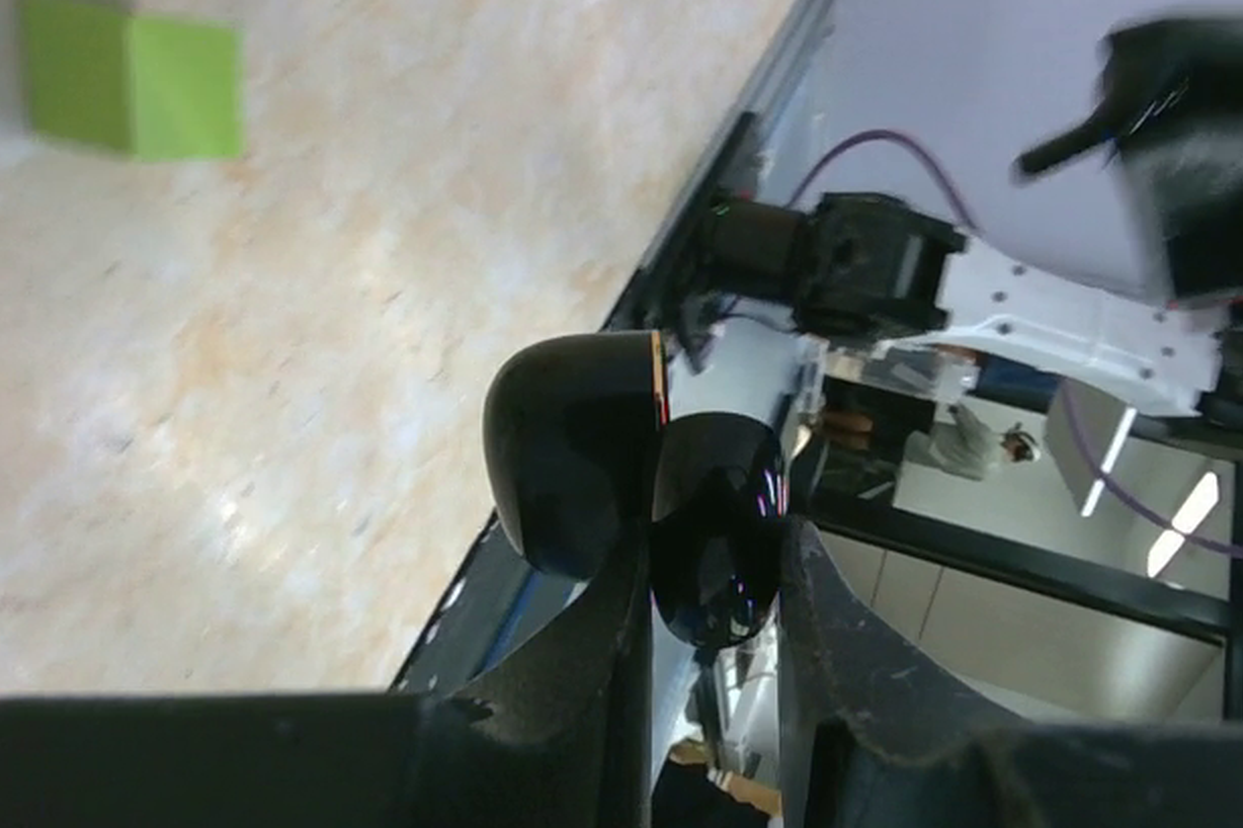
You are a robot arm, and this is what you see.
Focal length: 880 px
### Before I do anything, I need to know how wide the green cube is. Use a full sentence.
The true width of the green cube is 2.4 cm.

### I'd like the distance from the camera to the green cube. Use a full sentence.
From the lens, the green cube is about 15.4 cm away.

